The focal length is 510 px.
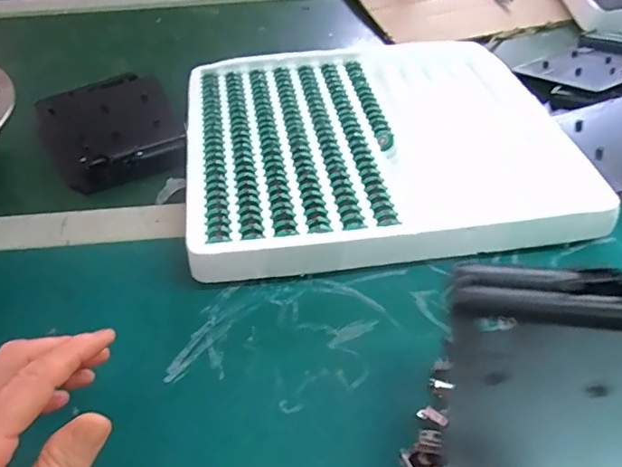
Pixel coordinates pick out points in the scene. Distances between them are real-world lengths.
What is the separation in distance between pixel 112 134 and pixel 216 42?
0.231 m

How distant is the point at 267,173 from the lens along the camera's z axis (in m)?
0.418

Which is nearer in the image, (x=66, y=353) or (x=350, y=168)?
(x=66, y=353)

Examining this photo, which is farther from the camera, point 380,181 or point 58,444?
point 380,181

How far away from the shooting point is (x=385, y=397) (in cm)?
31.8

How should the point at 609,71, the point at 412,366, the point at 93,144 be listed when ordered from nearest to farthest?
the point at 412,366
the point at 93,144
the point at 609,71

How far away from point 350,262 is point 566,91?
33.0cm

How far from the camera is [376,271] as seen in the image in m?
0.383

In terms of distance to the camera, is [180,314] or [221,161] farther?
[221,161]

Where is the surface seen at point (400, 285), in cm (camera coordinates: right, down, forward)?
(6.5, 3.8, 37.4)

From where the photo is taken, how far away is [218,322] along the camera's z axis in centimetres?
35.4

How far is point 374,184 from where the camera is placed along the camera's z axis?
1.344 ft

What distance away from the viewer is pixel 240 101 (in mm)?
498

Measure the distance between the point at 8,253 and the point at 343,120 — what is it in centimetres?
31.0

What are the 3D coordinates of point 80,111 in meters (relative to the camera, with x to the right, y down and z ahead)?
(-0.238, -0.125, 0.510)

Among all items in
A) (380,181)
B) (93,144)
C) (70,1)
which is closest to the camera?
(380,181)

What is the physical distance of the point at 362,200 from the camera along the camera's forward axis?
1.301ft

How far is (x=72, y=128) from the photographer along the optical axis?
1.633 feet

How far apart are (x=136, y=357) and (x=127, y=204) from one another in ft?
0.501

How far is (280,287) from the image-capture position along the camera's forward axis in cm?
37.4

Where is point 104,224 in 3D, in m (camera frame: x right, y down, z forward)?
(-0.173, -0.007, 0.416)

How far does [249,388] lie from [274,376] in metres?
0.017

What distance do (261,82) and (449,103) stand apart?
0.630ft
